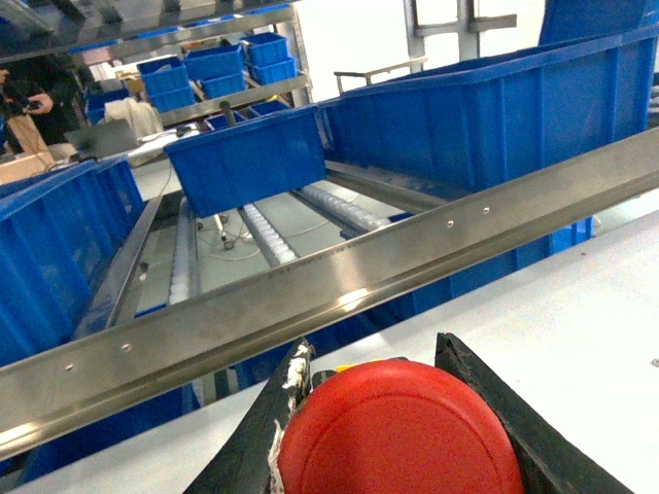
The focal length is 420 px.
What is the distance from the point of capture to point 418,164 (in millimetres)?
735

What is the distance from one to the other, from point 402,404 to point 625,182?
73.4cm

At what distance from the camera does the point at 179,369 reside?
467 millimetres

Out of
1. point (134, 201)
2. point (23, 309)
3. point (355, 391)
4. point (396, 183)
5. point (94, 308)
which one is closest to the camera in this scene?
point (355, 391)

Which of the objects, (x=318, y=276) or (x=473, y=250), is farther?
(x=473, y=250)

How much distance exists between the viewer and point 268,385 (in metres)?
0.078

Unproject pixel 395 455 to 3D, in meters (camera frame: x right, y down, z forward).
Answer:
(0.009, 0.030, 0.063)

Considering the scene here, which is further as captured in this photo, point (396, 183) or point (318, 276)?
point (396, 183)

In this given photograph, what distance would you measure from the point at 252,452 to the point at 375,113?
2.735ft

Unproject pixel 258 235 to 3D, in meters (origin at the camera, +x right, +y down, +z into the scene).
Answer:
(-0.147, -0.044, 0.761)

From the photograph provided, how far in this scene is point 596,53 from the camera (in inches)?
22.18

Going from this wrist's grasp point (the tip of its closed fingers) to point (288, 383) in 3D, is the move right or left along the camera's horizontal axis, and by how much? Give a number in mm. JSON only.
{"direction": "left", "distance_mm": 18}

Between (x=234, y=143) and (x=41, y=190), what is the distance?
0.447m

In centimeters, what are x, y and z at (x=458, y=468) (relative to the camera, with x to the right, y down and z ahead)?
(1.8, 3.1, 6.2)

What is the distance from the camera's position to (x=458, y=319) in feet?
1.977

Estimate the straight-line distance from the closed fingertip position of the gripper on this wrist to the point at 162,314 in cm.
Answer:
39.2

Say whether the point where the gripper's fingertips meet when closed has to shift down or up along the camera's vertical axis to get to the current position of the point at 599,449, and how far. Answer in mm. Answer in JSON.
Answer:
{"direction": "down", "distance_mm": 166}

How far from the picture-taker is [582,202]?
2.026ft

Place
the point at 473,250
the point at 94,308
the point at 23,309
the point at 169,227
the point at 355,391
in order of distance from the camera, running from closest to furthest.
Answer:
the point at 355,391
the point at 23,309
the point at 94,308
the point at 473,250
the point at 169,227

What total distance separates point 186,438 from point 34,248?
0.282 meters

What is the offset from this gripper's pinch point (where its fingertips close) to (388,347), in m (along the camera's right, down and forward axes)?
(0.060, 0.101, 0.480)

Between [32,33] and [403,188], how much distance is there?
93.1cm

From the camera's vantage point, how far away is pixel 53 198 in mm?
531

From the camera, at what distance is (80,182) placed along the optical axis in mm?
677

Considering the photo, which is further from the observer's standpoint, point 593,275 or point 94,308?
point 593,275

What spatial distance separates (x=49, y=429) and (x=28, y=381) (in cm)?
6.3

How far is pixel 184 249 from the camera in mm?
754
